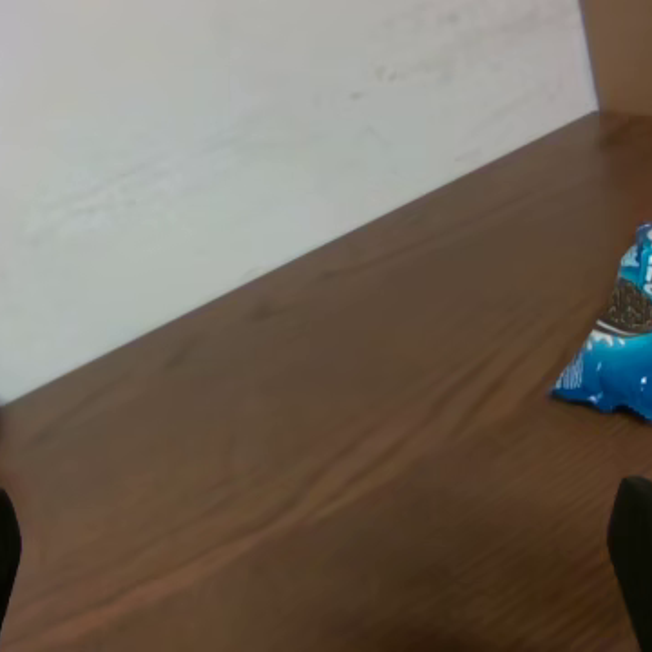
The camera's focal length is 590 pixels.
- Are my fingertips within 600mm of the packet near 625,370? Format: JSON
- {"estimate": true}
